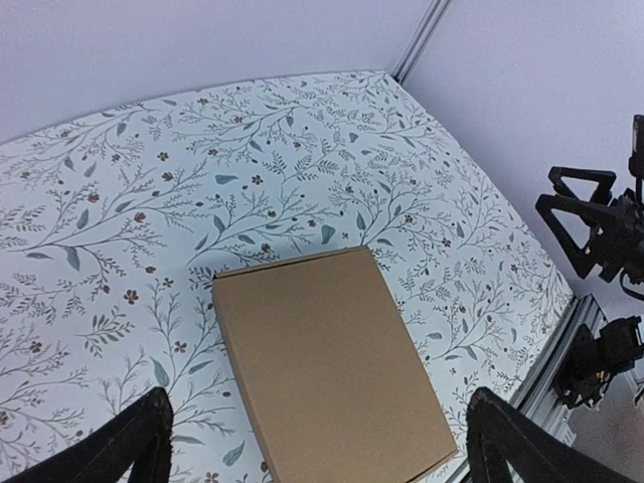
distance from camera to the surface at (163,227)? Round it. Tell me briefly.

Estimated at 39 centimetres.

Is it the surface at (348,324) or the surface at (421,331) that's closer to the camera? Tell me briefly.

The surface at (348,324), by the look of it.

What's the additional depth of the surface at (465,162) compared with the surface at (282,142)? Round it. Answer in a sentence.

That's about 15 centimetres.

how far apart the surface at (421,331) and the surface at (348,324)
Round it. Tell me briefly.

Best guess: 15 centimetres.

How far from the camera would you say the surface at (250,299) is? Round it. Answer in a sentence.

It's 32 centimetres away.

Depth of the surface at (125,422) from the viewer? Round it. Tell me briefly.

Roughly 7 centimetres from the viewpoint.

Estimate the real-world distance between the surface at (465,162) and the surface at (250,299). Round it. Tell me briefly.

Straight line: 58 centimetres.

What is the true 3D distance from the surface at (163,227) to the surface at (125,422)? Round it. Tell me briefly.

Just about 36 centimetres.

